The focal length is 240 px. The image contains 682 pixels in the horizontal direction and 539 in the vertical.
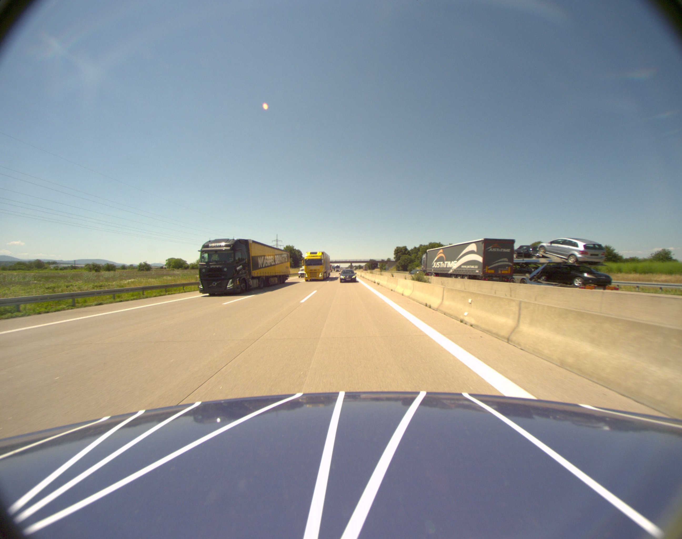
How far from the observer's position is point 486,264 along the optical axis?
19.7m

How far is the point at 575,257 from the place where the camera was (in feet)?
54.6

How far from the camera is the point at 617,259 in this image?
47.5 feet

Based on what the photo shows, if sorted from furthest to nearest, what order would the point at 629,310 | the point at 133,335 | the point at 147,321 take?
the point at 147,321
the point at 133,335
the point at 629,310

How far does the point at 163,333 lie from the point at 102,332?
203 centimetres

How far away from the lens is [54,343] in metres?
5.94

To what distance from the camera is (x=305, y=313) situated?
913 centimetres

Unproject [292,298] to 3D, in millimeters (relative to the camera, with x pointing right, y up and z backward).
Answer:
(-2859, -1514, -13855)

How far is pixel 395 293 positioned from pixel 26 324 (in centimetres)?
1586

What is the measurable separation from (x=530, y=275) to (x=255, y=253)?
20972 millimetres

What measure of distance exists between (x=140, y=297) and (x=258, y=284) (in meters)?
7.42

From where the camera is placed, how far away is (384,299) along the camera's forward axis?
40.3 ft

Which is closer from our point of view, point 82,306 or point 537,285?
point 82,306

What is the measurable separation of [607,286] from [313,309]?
18.5m

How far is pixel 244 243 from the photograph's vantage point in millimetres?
17182

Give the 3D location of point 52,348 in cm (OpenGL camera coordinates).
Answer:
(-681, -179, -563)

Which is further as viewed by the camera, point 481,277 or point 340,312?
point 481,277

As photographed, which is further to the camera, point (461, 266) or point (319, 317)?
point (461, 266)

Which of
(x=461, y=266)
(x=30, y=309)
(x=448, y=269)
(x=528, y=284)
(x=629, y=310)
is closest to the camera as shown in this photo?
(x=629, y=310)

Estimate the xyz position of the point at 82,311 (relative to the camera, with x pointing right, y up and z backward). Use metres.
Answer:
(-12.10, -1.84, -11.14)

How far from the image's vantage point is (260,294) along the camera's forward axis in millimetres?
16443

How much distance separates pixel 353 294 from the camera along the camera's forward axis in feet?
48.2

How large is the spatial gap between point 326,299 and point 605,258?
17.5 m
